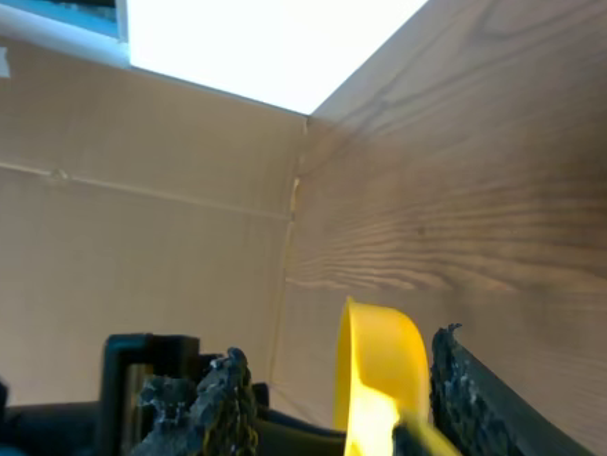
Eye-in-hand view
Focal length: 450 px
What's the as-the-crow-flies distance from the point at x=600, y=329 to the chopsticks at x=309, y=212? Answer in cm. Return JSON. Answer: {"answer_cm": null}
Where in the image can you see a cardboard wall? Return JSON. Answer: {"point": [97, 188]}
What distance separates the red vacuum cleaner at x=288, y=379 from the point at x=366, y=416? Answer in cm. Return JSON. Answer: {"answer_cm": null}
